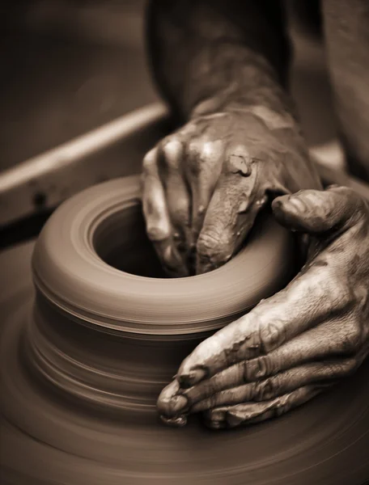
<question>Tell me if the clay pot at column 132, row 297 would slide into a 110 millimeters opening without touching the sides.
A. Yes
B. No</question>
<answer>B</answer>
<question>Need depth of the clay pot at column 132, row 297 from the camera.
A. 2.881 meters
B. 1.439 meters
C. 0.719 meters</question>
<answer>C</answer>
